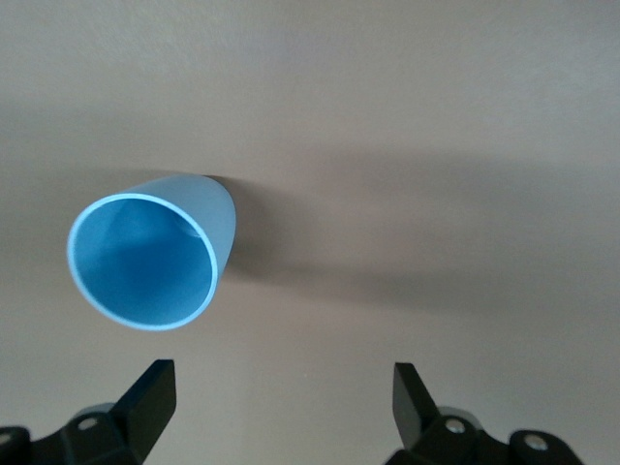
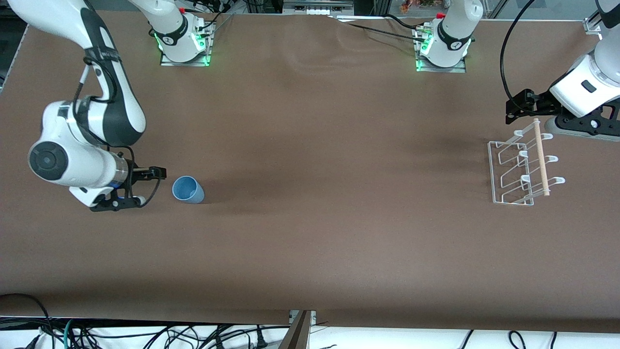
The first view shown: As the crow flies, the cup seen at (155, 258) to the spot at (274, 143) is 0.117 meters.
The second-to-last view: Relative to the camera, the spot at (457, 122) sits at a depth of 0.270 meters.
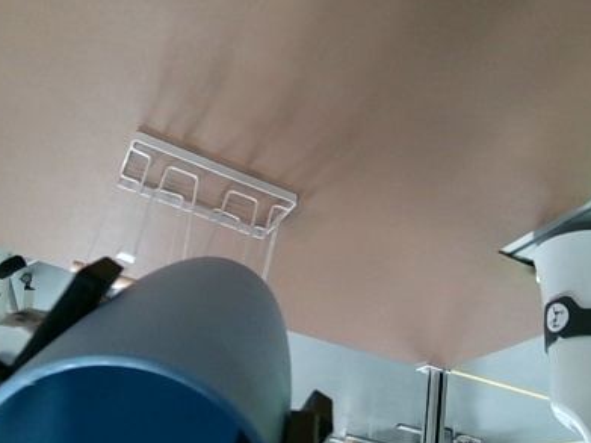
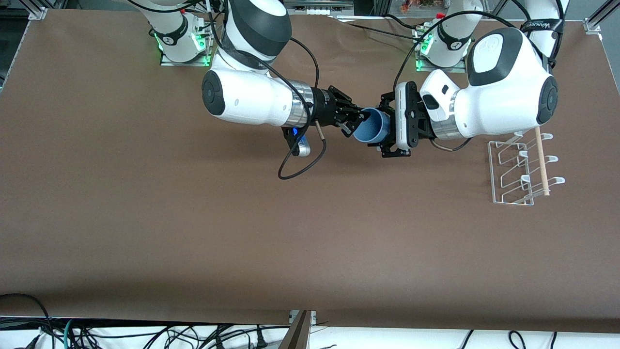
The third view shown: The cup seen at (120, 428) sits 0.195 meters from the camera.
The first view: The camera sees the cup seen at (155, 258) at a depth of 0.259 meters.
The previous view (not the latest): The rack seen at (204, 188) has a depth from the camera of 0.823 meters.
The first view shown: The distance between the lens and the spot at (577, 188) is 0.286 meters.
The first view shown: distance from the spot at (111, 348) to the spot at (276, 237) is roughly 0.189 meters
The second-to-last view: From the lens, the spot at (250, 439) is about 0.132 meters away.
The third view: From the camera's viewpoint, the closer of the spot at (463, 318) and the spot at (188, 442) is the spot at (188, 442).
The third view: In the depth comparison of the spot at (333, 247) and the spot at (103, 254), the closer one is the spot at (333, 247).
